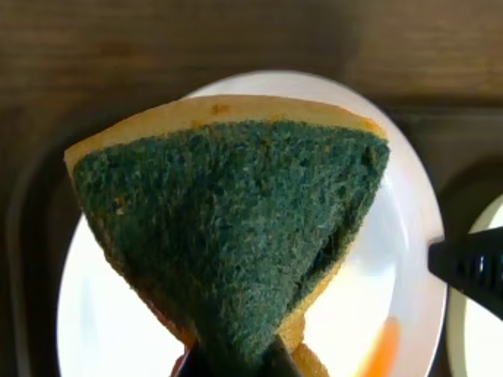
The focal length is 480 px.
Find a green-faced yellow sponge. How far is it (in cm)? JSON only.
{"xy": [227, 181], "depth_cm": 7.8}
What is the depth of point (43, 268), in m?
0.19
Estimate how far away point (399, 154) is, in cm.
23.0
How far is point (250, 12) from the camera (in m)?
0.24
